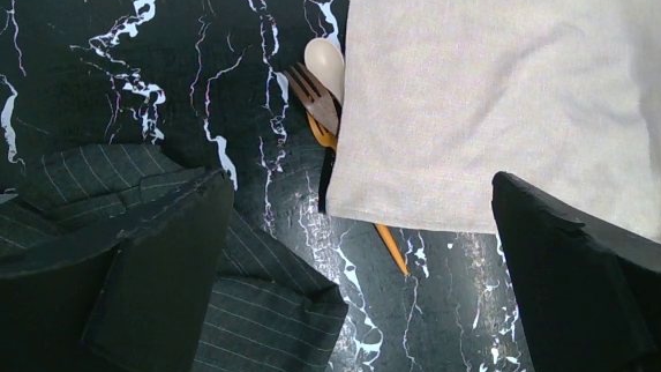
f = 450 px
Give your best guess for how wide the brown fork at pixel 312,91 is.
1.0 inches
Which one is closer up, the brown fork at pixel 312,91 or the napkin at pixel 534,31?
the brown fork
